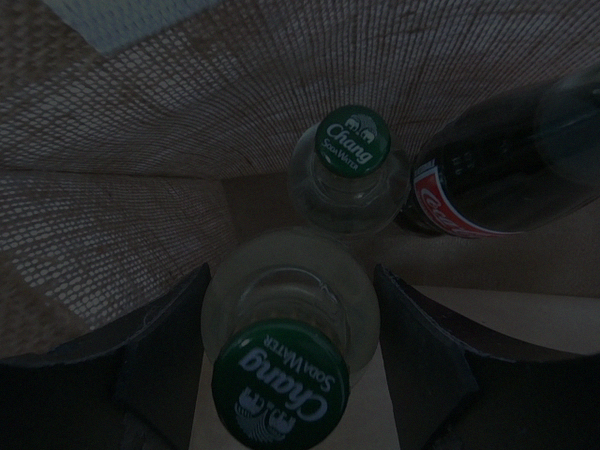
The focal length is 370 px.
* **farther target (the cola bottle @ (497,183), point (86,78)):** cola bottle @ (497,183)
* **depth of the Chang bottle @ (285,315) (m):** 0.090
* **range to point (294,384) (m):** 0.084
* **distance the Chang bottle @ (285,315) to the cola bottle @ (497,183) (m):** 0.084
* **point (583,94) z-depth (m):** 0.080
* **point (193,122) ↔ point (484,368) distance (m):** 0.141
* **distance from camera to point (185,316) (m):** 0.108
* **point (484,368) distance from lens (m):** 0.061
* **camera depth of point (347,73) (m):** 0.166
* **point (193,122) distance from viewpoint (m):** 0.158
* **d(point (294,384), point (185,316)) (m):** 0.042
